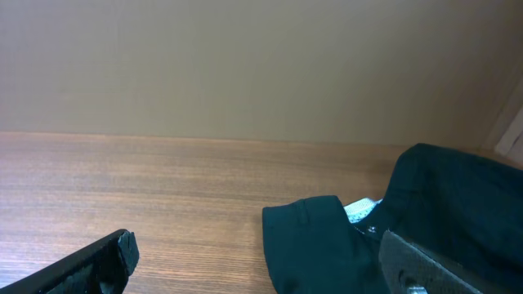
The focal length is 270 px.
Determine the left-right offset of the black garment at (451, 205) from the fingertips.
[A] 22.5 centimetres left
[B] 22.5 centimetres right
B

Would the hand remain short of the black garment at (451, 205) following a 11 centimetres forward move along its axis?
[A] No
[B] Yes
B

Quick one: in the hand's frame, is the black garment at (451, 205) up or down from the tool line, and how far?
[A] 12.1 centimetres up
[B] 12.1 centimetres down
B

